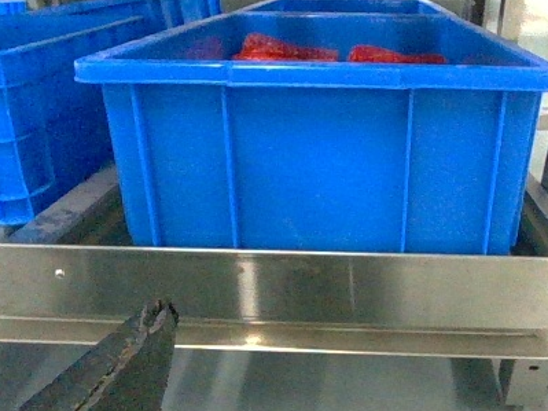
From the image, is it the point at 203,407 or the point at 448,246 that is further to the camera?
the point at 203,407

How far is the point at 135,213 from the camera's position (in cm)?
47.6

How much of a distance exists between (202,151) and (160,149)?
0.033 metres

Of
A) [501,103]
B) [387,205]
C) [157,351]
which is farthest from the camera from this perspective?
[387,205]

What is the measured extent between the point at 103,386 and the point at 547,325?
456 millimetres

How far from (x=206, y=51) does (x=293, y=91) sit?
1.114 ft

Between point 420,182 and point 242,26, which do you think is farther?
point 242,26

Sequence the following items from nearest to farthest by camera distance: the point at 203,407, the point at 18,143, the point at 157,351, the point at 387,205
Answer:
the point at 157,351
the point at 387,205
the point at 18,143
the point at 203,407

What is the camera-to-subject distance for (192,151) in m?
0.440

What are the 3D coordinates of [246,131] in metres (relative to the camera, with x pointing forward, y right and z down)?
(0.424, -0.020, -0.056)

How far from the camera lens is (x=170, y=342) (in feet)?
0.338

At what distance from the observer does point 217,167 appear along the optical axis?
44.3cm

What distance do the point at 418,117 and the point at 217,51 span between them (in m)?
0.434

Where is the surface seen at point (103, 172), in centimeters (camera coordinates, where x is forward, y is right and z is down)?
(63.9, -18.6, -3.7)

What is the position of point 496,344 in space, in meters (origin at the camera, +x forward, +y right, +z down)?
(0.475, 0.198, 0.124)

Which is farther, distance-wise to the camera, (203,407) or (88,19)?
(88,19)

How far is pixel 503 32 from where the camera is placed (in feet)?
3.484

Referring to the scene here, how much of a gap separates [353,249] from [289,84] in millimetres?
150

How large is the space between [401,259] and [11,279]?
0.331 metres

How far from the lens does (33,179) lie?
563mm

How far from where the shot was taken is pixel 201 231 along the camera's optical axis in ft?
1.546

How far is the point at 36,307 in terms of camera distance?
51.4cm

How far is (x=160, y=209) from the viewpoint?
46.7 cm
